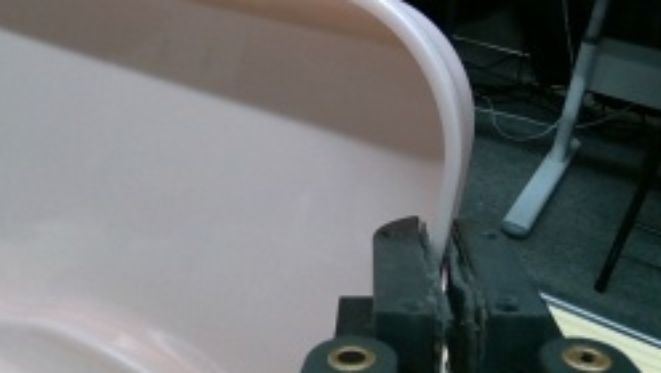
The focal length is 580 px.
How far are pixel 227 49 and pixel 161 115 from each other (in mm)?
34

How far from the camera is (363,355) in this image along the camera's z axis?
72 millimetres

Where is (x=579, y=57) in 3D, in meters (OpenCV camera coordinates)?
(0.640, -0.331, 1.459)

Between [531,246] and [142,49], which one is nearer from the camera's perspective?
[142,49]

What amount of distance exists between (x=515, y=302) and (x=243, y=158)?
11.4 cm

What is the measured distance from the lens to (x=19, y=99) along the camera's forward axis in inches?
8.46

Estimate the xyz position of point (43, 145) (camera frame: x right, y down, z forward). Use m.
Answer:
(-0.100, -0.014, 0.214)

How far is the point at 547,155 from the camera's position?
164.0cm

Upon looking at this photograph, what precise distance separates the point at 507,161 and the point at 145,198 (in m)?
1.598

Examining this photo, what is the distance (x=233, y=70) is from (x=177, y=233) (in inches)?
2.29

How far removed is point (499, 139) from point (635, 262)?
58.6 centimetres

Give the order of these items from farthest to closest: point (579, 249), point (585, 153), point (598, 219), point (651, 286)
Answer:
point (585, 153) → point (598, 219) → point (579, 249) → point (651, 286)

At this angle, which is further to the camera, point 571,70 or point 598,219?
point 571,70

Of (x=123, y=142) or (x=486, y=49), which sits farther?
(x=486, y=49)

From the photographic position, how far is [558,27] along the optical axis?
1800 millimetres

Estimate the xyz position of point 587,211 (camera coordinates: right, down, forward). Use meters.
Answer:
(0.690, 0.067, 1.493)

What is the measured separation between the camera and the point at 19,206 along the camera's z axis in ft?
0.746

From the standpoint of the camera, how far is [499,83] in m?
2.058

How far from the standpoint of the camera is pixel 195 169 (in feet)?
0.609

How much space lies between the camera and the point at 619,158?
66.37 inches

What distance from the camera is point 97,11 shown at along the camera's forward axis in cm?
18.9

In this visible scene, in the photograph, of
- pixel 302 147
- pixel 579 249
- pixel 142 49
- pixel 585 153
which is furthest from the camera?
pixel 585 153

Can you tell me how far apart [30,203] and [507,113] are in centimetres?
182.6
